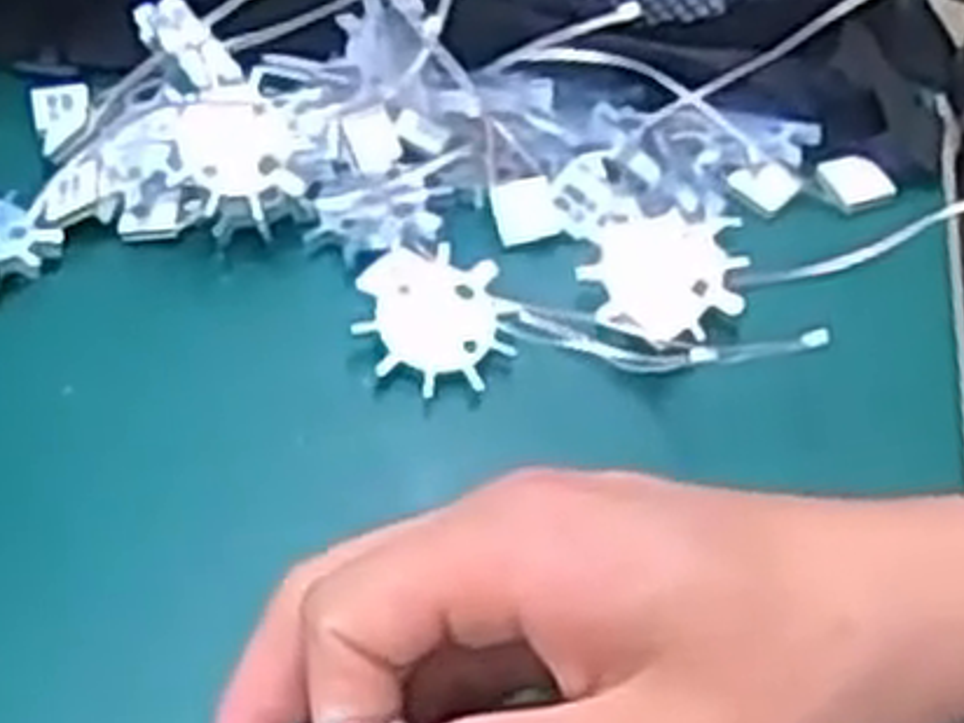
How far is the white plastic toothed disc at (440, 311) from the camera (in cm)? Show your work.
Edge pixels: (353, 327), (502, 326)
Physical size ~ 3.8 cm
Size in pixels = sqrt((502 - 353)**2 + (327 - 326)**2) = 149 px
Focal length ~ 1800 px
Distance = focal length * physical size / size in pixels = 1800 * 3.8 / 149 = 45.9 cm
